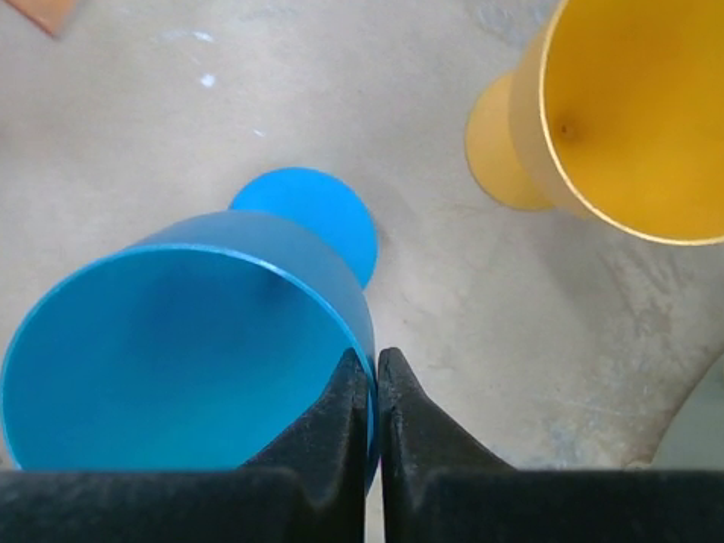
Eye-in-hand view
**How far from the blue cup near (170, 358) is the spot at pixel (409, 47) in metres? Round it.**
0.21 metres.

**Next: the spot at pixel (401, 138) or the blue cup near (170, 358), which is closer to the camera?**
The blue cup near (170, 358).

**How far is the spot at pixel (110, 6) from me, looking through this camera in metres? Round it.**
0.31 metres.

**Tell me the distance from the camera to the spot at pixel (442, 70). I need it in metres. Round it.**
0.31 metres.

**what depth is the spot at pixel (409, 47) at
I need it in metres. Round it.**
0.31 metres.

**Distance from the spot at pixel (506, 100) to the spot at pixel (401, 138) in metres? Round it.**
0.06 metres.

